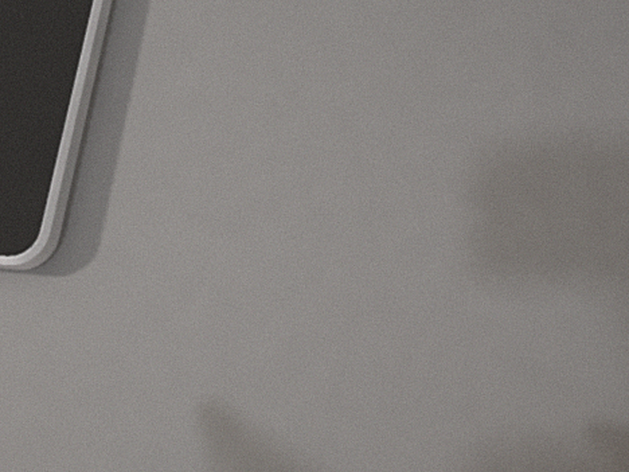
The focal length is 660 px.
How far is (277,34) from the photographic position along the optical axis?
198mm

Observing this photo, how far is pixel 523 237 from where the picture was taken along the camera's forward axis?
169mm

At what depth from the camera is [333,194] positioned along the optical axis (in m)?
0.179

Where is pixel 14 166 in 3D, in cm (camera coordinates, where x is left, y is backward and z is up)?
(8.6, -18.6, 2.0)

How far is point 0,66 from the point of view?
198 mm

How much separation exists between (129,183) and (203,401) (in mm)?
67

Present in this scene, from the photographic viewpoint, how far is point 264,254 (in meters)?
0.177

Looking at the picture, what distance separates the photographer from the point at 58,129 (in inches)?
7.41

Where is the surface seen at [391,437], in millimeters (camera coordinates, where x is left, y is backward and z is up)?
(-19, -158, -49)

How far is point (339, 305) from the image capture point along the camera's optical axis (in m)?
0.170

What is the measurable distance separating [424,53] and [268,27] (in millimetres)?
47

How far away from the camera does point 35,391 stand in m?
0.173

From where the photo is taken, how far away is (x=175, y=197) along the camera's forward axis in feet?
0.609

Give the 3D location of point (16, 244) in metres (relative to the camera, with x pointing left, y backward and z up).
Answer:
(0.082, -0.179, -0.002)
